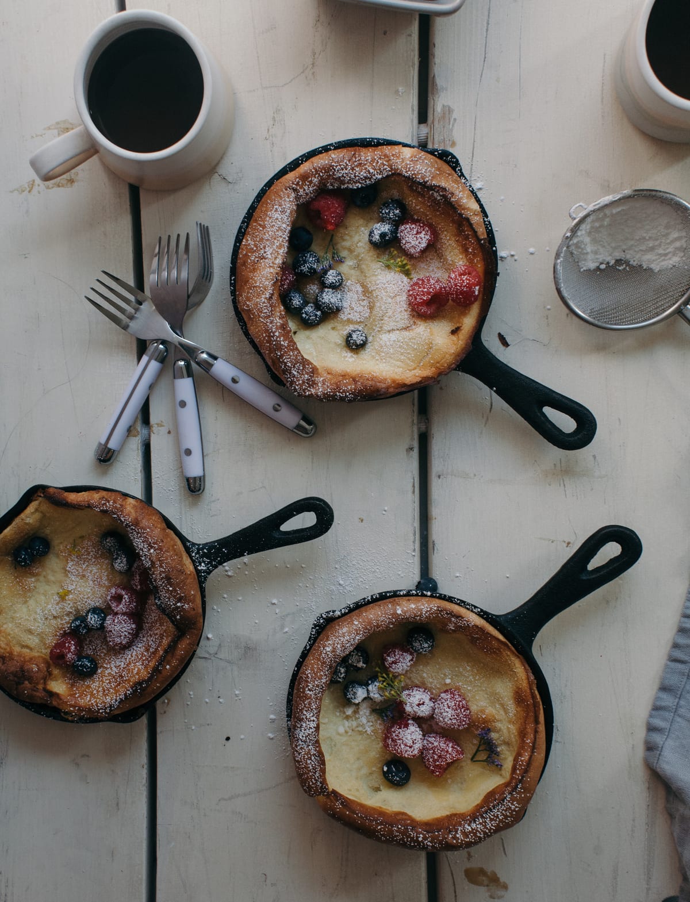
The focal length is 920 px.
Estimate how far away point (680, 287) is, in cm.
53.9
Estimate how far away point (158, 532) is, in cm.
52.3
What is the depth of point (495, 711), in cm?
53.9
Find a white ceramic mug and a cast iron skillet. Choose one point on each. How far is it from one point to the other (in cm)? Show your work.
White ceramic mug: at (135, 161), depth ~ 51.3 cm
Cast iron skillet: at (479, 354), depth ~ 53.6 cm
Offset across the image ~ 22.1 cm
Depth offset = 53.6 - 51.3 = 2.3 cm
Distance = sqrt(offset across the image**2 + depth offset**2) = sqrt(22.1**2 + 2.3**2) = 22.2 cm
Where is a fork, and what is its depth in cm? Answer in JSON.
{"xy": [183, 376], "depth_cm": 55.3}
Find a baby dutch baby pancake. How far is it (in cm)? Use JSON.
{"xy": [364, 272], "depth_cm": 54.7}
